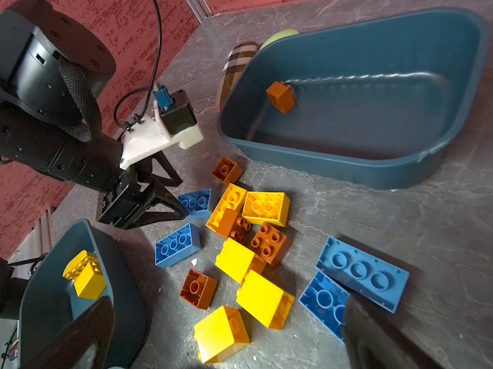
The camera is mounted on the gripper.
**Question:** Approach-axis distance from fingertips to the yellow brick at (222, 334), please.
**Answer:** I'd say 70 millimetres.

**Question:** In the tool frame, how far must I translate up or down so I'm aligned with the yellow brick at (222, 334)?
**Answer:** You'd move 131 millimetres down.

